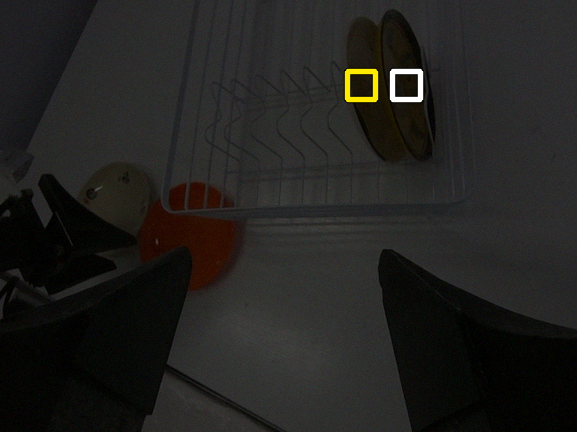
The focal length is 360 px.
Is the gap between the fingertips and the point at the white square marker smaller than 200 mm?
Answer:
No
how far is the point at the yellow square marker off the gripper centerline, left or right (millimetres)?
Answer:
61 mm to the right
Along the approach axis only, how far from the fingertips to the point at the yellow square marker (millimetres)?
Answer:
207 mm
